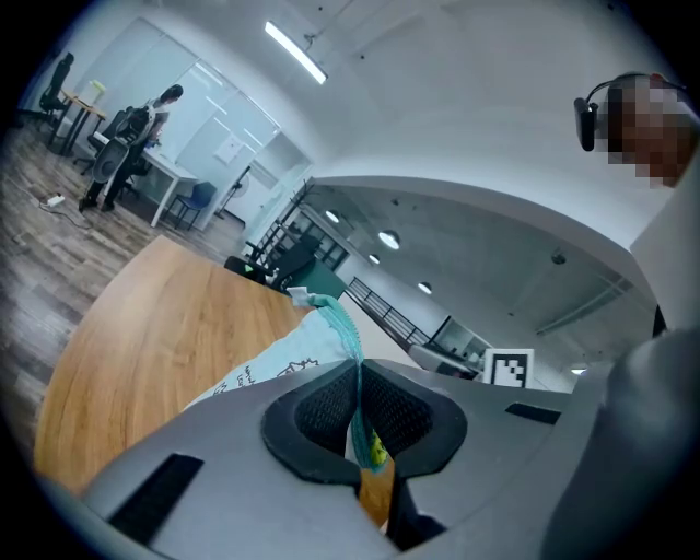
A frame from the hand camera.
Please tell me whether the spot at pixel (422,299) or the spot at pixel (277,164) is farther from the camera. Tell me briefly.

The spot at pixel (422,299) is the farther one.

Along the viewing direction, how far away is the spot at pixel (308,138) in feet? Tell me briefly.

Around 9 feet.

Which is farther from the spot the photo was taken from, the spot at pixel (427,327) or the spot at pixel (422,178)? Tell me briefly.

It would be the spot at pixel (427,327).

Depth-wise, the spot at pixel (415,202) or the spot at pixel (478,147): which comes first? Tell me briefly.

The spot at pixel (478,147), it seems.

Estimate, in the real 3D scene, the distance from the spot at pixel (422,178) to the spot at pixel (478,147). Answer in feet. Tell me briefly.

Estimated: 2 feet.

